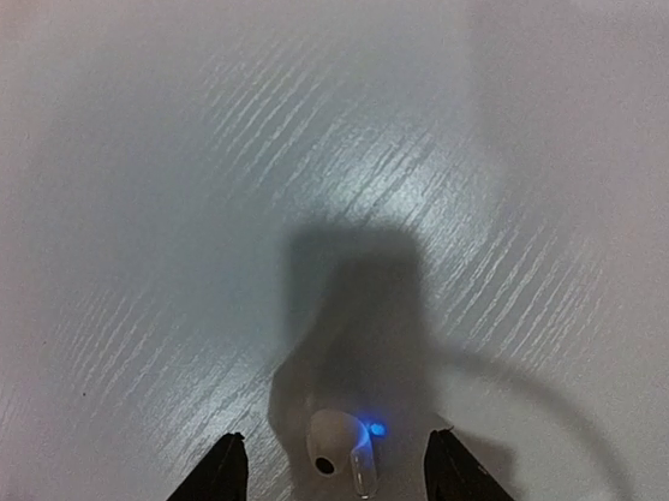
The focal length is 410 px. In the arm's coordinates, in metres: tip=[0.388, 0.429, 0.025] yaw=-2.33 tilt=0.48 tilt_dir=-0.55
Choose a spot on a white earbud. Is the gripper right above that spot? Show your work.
White earbud: pixel (334, 445)
Going straight down, the gripper lands at: (339, 435)
Gap right in the image ≈ -0.001 m
Gap up in the image ≈ -0.004 m
Image right, in the arm's axes = (cos(yaw), sin(yaw)) = (cos(-2.33), sin(-2.33)) = (-0.688, -0.725)
Image up, in the arm's axes = (-sin(yaw), cos(yaw)) = (0.725, -0.688)
Move = gap right * image right + gap up * image up = -0.001 * (-0.688, -0.725) + (-0.004) * (0.725, -0.688) = (-0.002, 0.003) m
Goal = tip + move = (0.388, 0.429) + (-0.002, 0.003) = (0.386, 0.432) m
Length of the move = sqrt((-0.002)^2 + 0.003^2) = 0.004 m
Lined up (within 0.02 m)? 0.004 < 0.02, so yes
